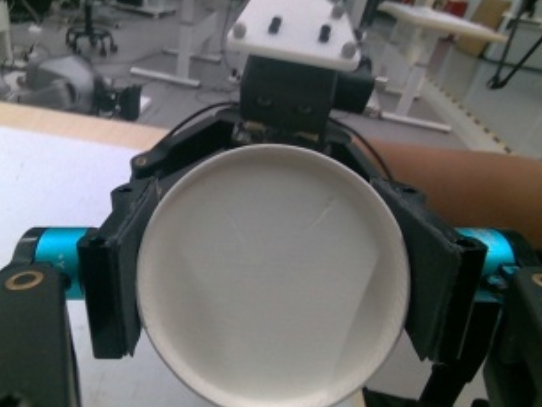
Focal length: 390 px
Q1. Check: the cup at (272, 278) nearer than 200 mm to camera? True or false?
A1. true

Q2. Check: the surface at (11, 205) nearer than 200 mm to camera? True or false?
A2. false

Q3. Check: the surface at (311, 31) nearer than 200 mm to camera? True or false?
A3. true

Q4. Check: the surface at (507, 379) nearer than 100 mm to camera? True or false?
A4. true

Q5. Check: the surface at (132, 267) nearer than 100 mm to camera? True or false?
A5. true

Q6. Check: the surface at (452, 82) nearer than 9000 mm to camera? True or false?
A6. true

